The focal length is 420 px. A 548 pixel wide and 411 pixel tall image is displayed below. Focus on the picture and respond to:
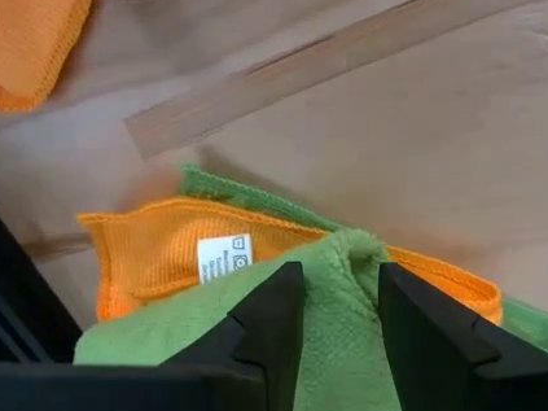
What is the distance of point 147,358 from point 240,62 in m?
0.10

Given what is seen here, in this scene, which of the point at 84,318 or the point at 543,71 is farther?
the point at 84,318

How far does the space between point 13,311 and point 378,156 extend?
0.18 m

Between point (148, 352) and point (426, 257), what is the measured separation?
97 millimetres

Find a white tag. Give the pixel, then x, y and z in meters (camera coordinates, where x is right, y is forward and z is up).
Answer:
[226, 256], at (-0.017, 0.156, -0.019)

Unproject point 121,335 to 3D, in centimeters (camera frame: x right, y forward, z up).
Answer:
(-5.3, 15.0, -4.5)

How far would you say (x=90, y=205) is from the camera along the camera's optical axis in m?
0.18

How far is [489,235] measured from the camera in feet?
0.47

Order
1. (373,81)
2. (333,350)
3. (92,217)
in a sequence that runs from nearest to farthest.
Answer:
(333,350) → (373,81) → (92,217)

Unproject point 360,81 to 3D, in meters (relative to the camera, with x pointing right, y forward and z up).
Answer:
(0.027, 0.130, 0.039)

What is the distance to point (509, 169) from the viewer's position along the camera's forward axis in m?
0.13

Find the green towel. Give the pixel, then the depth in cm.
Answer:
(341, 314), 10.4 cm

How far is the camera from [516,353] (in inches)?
2.30

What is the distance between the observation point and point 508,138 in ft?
0.41

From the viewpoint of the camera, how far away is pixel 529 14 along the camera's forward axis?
0.360ft

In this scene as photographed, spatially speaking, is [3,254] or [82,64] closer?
[82,64]

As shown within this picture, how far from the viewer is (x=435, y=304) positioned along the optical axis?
0.08 metres

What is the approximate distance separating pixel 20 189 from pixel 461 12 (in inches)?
7.33

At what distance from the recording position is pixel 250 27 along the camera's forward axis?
13.2cm
